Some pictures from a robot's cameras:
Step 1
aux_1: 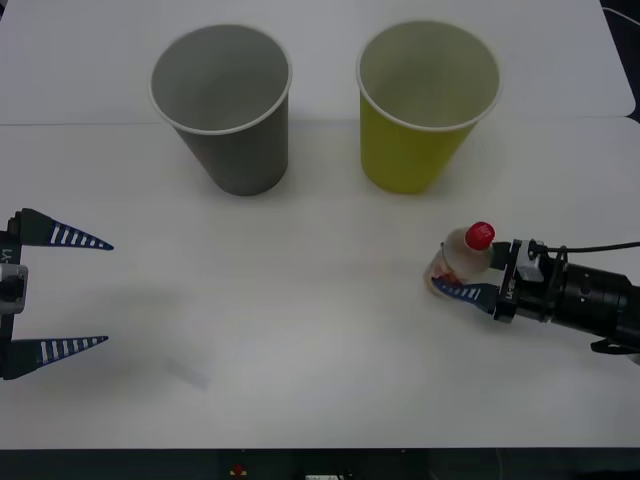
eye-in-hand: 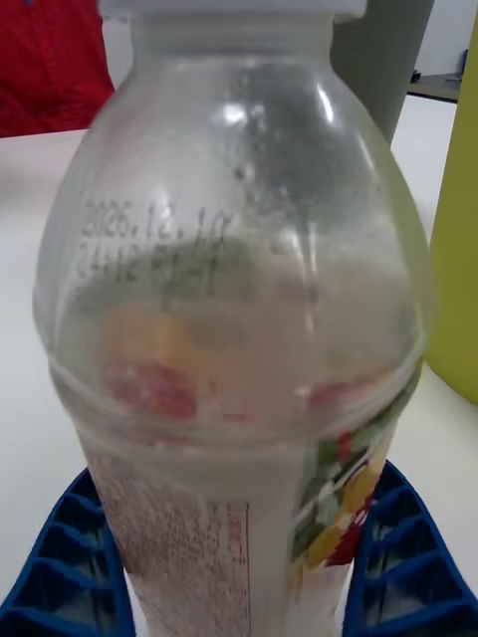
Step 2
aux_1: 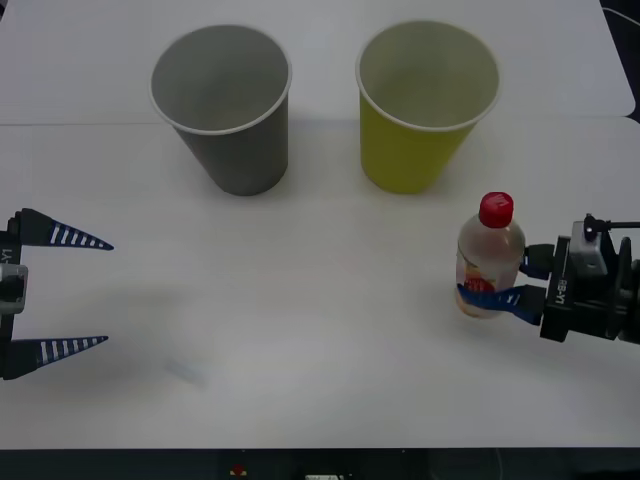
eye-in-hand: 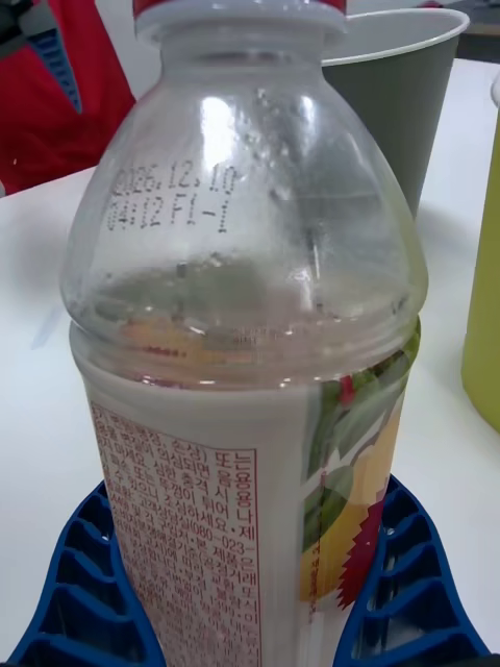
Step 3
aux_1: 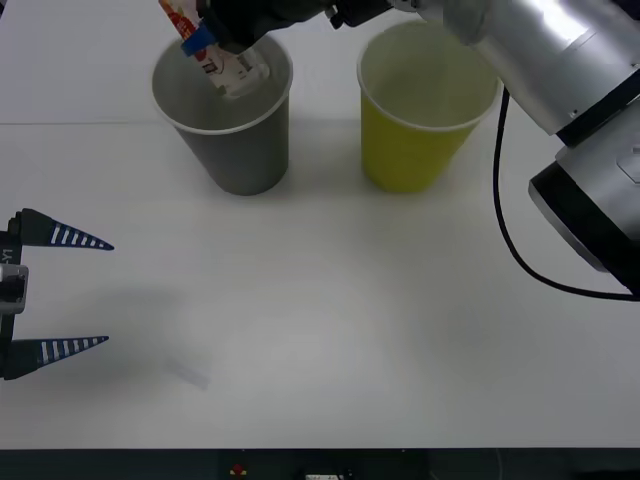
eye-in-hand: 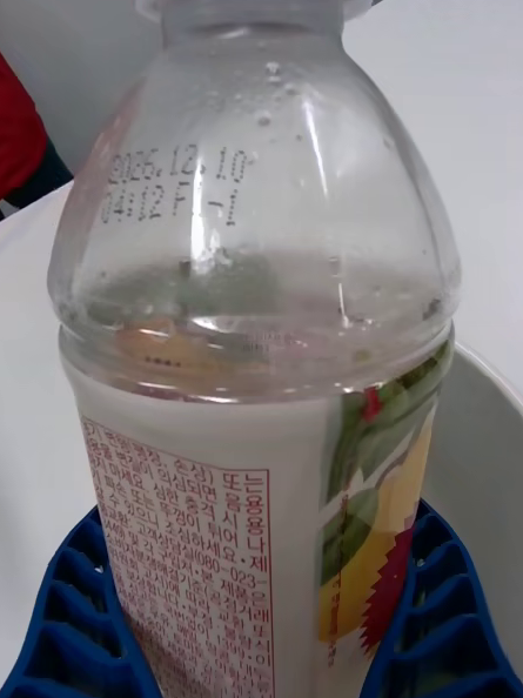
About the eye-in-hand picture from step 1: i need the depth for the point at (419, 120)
85.2 cm
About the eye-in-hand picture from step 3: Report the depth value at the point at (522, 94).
57.3 cm
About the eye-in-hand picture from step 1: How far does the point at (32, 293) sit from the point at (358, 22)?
33.5 cm
